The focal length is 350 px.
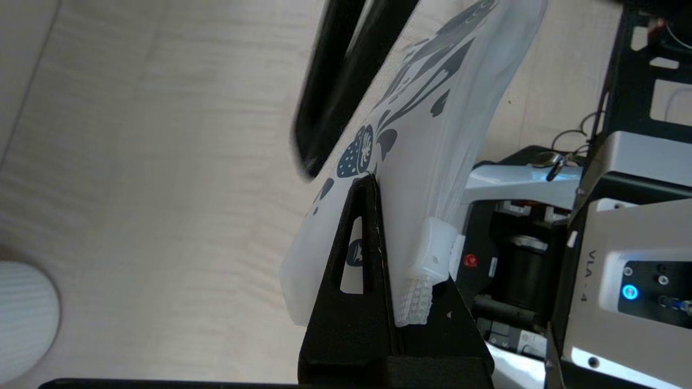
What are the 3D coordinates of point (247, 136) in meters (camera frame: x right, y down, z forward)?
(-0.080, -0.052, 0.288)

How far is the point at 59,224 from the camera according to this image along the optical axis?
0.29 metres

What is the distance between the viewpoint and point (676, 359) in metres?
0.26

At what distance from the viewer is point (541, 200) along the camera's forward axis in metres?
0.77

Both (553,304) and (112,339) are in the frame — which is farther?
(553,304)

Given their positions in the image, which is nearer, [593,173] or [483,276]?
[593,173]

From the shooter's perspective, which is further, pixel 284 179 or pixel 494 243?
pixel 494 243

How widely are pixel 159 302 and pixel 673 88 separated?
60.9 cm

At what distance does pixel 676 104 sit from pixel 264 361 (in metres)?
0.54

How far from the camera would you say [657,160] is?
406 millimetres

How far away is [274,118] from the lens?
28.9 centimetres

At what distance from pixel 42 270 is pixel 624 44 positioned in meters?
0.67

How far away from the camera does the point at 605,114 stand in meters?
0.44

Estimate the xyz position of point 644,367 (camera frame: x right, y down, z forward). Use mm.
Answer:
(248, 139, 288)

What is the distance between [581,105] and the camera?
105.7cm

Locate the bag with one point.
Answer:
[433,161]

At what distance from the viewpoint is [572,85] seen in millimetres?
1064

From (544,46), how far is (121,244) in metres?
1.24
